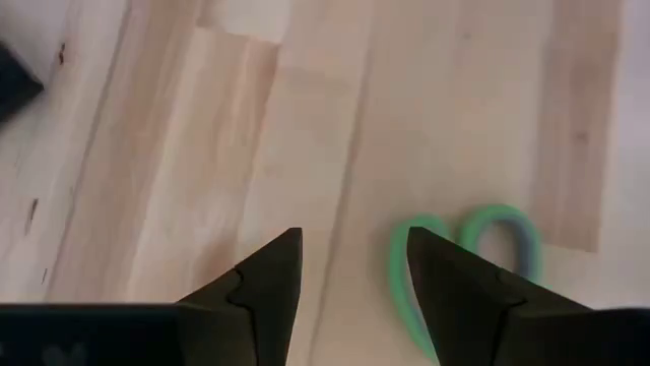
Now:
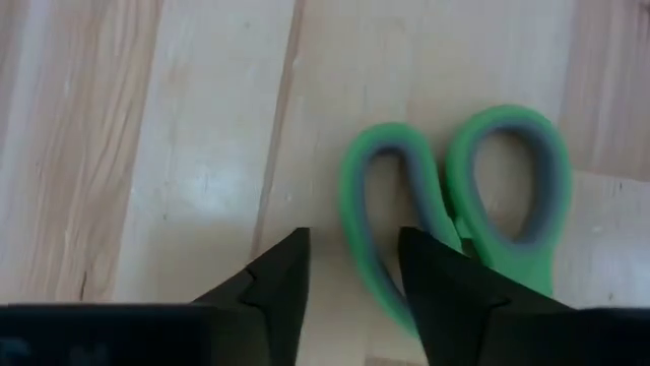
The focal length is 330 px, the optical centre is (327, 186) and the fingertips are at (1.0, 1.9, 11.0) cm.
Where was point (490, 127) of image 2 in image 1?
[488, 219]
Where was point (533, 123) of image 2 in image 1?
[516, 217]
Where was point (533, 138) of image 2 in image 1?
[516, 228]
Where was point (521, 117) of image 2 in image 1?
[508, 213]
